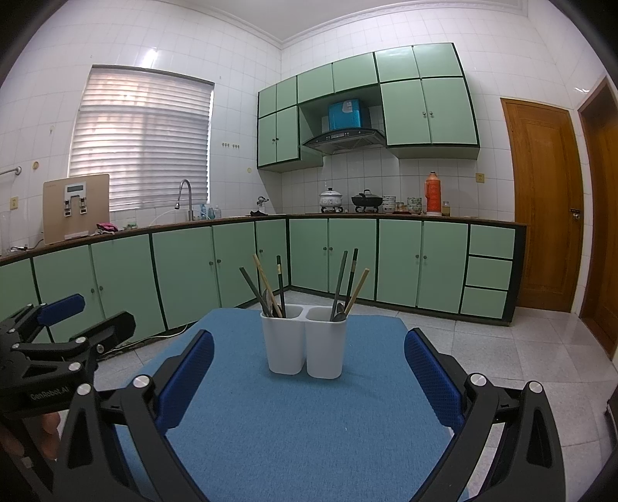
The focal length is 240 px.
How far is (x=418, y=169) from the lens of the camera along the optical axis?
79.94 inches

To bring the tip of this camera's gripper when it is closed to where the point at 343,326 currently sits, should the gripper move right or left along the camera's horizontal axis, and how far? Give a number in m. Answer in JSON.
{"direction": "right", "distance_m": 0.057}

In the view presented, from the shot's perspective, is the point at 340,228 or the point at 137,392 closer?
the point at 137,392

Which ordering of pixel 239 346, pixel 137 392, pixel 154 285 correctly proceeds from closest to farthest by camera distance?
pixel 137 392 → pixel 239 346 → pixel 154 285

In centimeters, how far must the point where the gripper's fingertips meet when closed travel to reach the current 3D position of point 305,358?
35.3

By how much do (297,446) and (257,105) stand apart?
10.639 ft

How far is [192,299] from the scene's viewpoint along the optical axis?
1586 mm

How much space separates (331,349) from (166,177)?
2.13 m

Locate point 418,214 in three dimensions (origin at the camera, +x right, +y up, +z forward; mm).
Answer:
(841, 371, 1662)

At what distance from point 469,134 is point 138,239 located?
8.081ft

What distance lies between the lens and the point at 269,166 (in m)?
2.59

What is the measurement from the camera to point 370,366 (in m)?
0.44

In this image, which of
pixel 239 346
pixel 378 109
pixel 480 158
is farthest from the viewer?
pixel 378 109

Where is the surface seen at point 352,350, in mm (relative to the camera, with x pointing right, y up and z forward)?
(97, -195, 503)

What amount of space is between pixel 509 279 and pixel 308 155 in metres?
2.24

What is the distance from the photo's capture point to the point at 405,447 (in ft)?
0.76

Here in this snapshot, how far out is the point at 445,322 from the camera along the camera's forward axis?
158.7 cm

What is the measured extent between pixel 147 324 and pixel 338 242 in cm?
168.3

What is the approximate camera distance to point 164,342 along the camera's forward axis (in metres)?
1.38

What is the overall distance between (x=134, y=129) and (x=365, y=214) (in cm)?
218.2

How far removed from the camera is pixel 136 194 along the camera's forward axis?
156.8cm

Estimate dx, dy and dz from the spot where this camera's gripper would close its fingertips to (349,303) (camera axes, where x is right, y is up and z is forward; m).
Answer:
(0.065, -0.029, 0.246)

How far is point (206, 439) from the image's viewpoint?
248 millimetres

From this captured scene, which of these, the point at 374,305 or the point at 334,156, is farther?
the point at 334,156

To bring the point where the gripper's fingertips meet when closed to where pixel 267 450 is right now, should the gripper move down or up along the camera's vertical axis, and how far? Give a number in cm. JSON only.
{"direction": "down", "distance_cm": 21.6}

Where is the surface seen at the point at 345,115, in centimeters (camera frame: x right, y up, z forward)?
(36.7, 148.2, 202.9)
